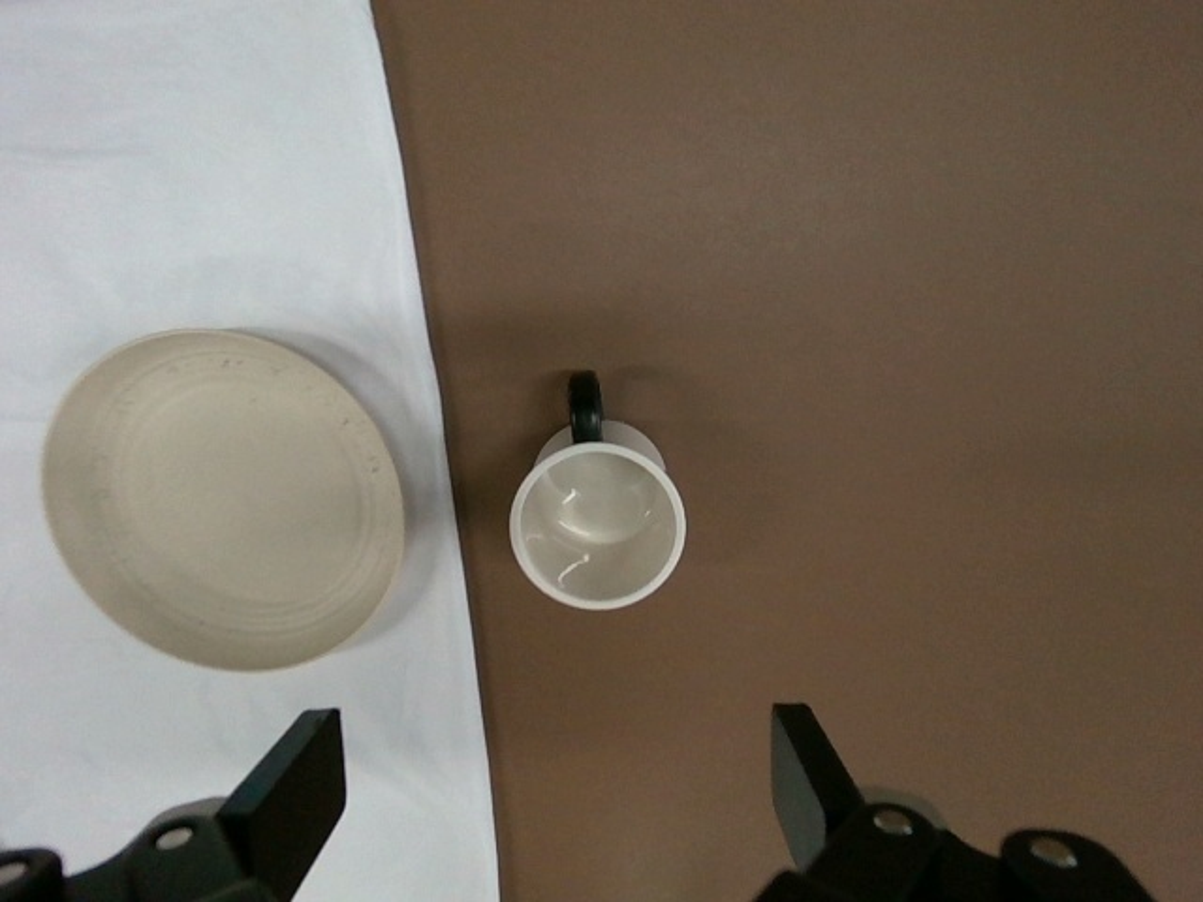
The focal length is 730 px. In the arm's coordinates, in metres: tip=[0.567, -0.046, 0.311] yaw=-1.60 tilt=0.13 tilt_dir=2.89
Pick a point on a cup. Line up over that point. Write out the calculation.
Cup: at (598, 512)
Where the gripper would land: (598, 428)
Error right in the image ≈ 0.000 m
Error up in the image ≈ -0.056 m
Image right, in the arm's axes = (cos(yaw), sin(yaw)) = (cos(-1.60), sin(-1.60)) = (-0.029, -1.000)
Image up, in the arm's axes = (-sin(yaw), cos(yaw)) = (1.000, -0.029)
Move = error right × image right + error up × image up = 0.000 × (-0.029, -1.000) + (-0.056) × (1.000, -0.029) = (-0.056, 0.002) m
New position = tip + move = (0.567, -0.046) + (-0.056, 0.002) = (0.511, -0.044) m
Distance to move = √((-0.056)² + 0.002²) = 0.056 m
Lined up to begin with (within 0.02 m)? 0.056 ≥ 0.02, so no
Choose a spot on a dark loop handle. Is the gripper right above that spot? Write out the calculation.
Dark loop handle: at (587, 414)
Where the gripper would land: (598, 428)
Error right in the image ≈ -0.004 m
Error up in the image ≈ 0.020 m
Image right, in the arm's axes = (cos(yaw), sin(yaw)) = (cos(-1.60), sin(-1.60)) = (-0.029, -1.000)
Image up, in the arm's axes = (-sin(yaw), cos(yaw)) = (1.000, -0.029)
Move = error right × image right + error up × image up = -0.004 × (-0.029, -1.000) + 0.020 × (1.000, -0.029) = (0.020, 0.003) m
New position = tip + move = (0.567, -0.046) + (0.020, 0.003) = (0.587, -0.043) m
Distance to move = √(0.020² + 0.003²) = 0.02022 m
Lined up (within 0.02 m)? 0.02022 ≥ 0.02, so no
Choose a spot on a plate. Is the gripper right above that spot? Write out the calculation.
Plate: at (222, 487)
Where the gripper would land: (598, 428)
Error right in the image ≈ -0.242 m
Error up in the image ≈ -0.036 m
Image right, in the arm's axes = (cos(yaw), sin(yaw)) = (cos(-1.60), sin(-1.60)) = (-0.029, -1.000)
Image up, in the arm's axes = (-sin(yaw), cos(yaw)) = (1.000, -0.029)
Move = error right × image right + error up × image up = -0.242 × (-0.029, -1.000) + (-0.036) × (1.000, -0.029) = (-0.029, 0.243) m
New position = tip + move = (0.567, -0.046) + (-0.029, 0.243) = (0.538, 0.197) m
Distance to move = √((-0.029)² + 0.243²) = 0.245 m
Lined up (within 0.02 m)? 0.245 ≥ 0.02, so no
